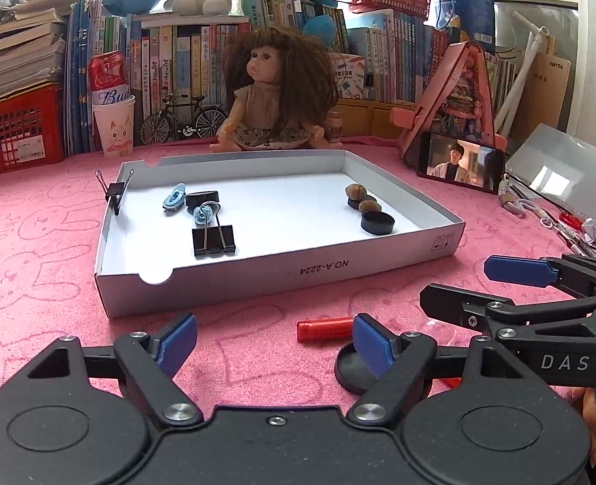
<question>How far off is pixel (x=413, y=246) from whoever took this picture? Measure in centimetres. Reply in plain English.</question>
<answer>That's 25.0 centimetres.</answer>
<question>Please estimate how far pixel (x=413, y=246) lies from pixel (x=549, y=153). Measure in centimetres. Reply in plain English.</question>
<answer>About 60.3 centimetres apart.</answer>
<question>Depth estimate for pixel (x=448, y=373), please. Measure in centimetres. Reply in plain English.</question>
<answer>That's 8.9 centimetres.</answer>
